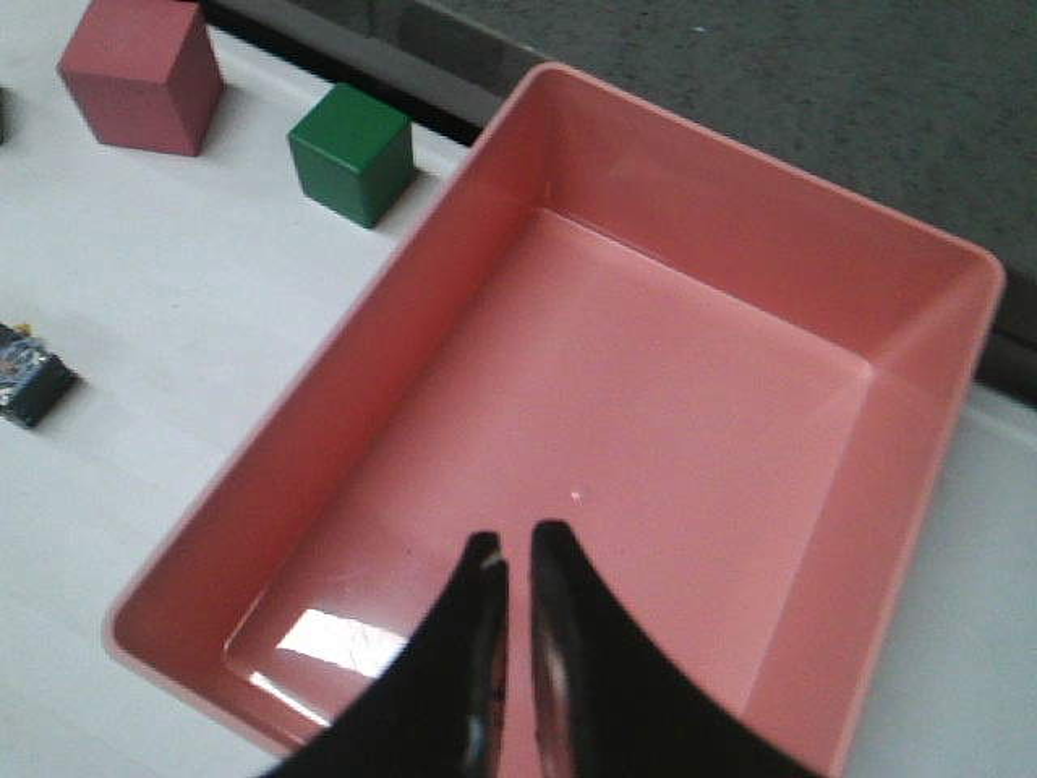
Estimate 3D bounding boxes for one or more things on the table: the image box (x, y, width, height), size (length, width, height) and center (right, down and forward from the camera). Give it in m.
green cube: [288, 84, 127, 143], [0.052, 0.051, 0.049], [-0.090, -0.125, 0.443] m

